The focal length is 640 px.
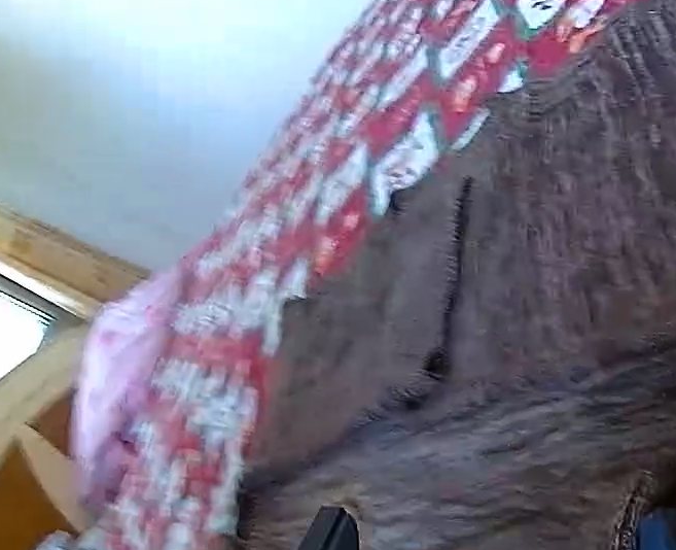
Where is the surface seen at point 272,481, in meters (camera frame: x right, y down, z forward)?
(-0.048, 0.137, 0.413)

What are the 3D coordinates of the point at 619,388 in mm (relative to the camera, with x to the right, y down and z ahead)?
(83, 33, 172)

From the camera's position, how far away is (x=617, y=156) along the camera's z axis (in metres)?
0.217

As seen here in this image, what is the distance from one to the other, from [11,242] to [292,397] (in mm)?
2033

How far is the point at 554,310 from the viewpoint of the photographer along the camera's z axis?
0.711 feet

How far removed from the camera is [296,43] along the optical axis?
2.254 m

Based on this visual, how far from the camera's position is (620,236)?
0.196 meters

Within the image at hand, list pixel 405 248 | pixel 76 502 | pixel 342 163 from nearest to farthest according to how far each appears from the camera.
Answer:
1. pixel 405 248
2. pixel 342 163
3. pixel 76 502

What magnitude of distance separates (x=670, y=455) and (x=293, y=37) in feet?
7.585

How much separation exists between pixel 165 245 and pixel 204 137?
0.534 meters

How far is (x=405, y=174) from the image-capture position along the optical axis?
485 mm

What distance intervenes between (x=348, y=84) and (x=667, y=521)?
2.976 feet

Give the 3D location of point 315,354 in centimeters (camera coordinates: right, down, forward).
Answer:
(-1.6, 5.4, 43.8)

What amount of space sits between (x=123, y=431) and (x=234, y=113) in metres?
1.370

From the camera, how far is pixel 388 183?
0.508 metres

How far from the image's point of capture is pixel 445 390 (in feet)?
0.880

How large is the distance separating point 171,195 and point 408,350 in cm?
246.2

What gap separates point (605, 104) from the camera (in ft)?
0.783

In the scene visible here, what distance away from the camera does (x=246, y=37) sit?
2254 millimetres

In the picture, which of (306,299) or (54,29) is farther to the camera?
(54,29)

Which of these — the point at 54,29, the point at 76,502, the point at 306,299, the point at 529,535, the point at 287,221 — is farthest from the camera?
the point at 54,29

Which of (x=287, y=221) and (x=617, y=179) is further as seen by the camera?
(x=287, y=221)

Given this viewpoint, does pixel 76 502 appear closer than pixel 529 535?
No
